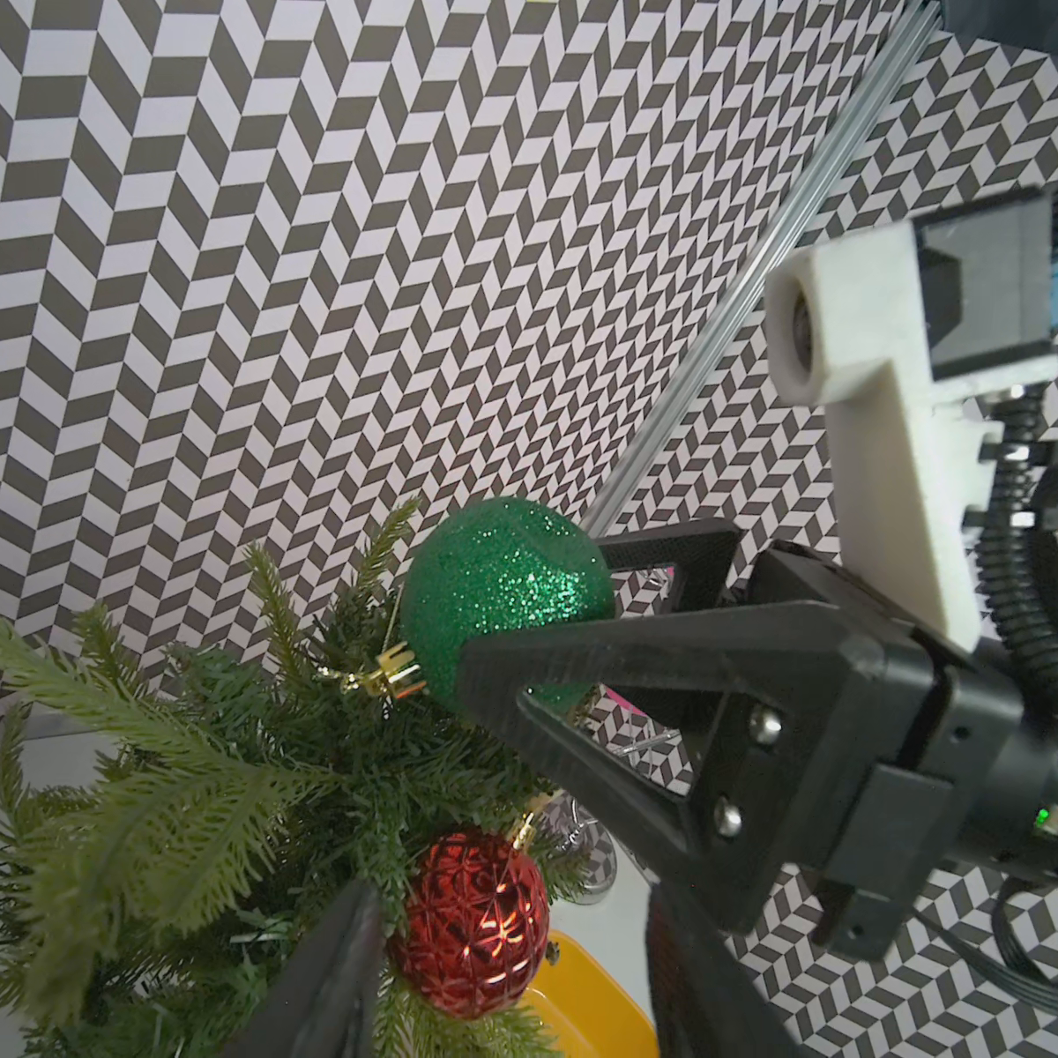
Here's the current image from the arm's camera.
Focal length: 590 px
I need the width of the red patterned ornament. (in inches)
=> Around 1.8in.
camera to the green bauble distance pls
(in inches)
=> Around 5.4in.
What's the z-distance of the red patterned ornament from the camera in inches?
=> Around 7.0in.
